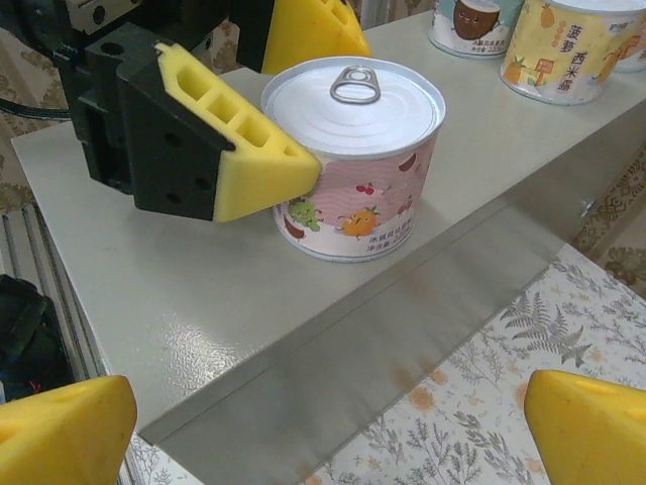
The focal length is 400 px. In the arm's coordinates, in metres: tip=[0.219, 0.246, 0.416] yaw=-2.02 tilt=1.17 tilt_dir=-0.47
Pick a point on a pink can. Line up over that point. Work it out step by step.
Pink can: at (353, 152)
Going straight down, the gripper lands at: (324, 451)
Offset right in the image ~ 0.010 m
Offset up in the image ~ 0.081 m
Image right, in the arm's axes = (cos(yaw), sin(yaw)) = (cos(-2.02), sin(-2.02)) = (-0.434, -0.901)
Image up, in the arm's axes = (-sin(yaw), cos(yaw)) = (0.901, -0.434)
Move = offset right * image right + offset up * image up = 0.010 * (-0.434, -0.901) + 0.081 * (0.901, -0.434) = (0.069, -0.044) m
New position = tip + move = (0.219, 0.246) + (0.069, -0.044) = (0.288, 0.202) m
Distance to move = sqrt(0.069**2 + (-0.044)**2) = 0.082 m
Lined up before the move (within 0.02 m)? 0.082 >= 0.02, so no
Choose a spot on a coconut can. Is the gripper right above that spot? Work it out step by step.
Coconut can: at (473, 20)
Going straight down, the gripper lands at: (324, 451)
Offset right in the image ~ 0.120 m
Offset up in the image ~ 0.297 m
Image right, in the arm's axes = (cos(yaw), sin(yaw)) = (cos(-2.02), sin(-2.02)) = (-0.434, -0.901)
Image up, in the arm's axes = (-sin(yaw), cos(yaw)) = (0.901, -0.434)
Move = offset right * image right + offset up * image up = 0.120 * (-0.434, -0.901) + 0.297 * (0.901, -0.434) = (0.216, -0.237) m
New position = tip + move = (0.219, 0.246) + (0.216, -0.237) = (0.435, 0.009) m
Distance to move = sqrt(0.216**2 + (-0.237)**2) = 0.321 m
Lined up (within 0.02 m)? 0.321 >= 0.02, so no
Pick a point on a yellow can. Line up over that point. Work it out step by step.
Yellow can: at (570, 52)
Going straight down, the gripper lands at: (324, 451)
Offset right in the image ~ 0.163 m
Offset up in the image ~ 0.228 m
Image right, in the arm's axes = (cos(yaw), sin(yaw)) = (cos(-2.02), sin(-2.02)) = (-0.434, -0.901)
Image up, in the arm's axes = (-sin(yaw), cos(yaw)) = (0.901, -0.434)
Move = offset right * image right + offset up * image up = 0.163 * (-0.434, -0.901) + 0.228 * (0.901, -0.434) = (0.135, -0.246) m
New position = tip + move = (0.219, 0.246) + (0.135, -0.246) = (0.354, 0.000) m
Distance to move = sqrt(0.135**2 + (-0.246)**2) = 0.281 m
Lined up before the move (within 0.02 m)? 0.281 >= 0.02, so no
